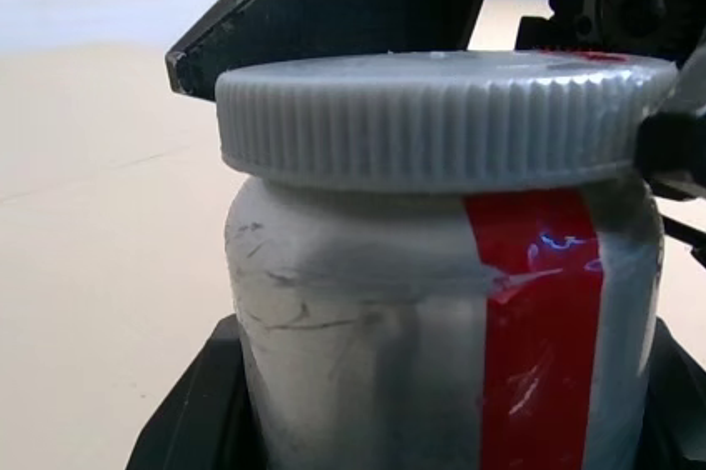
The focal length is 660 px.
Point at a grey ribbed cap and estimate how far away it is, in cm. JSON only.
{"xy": [443, 110], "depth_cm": 6.2}
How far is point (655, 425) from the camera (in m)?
0.08
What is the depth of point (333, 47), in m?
0.13
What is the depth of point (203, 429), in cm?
8.5
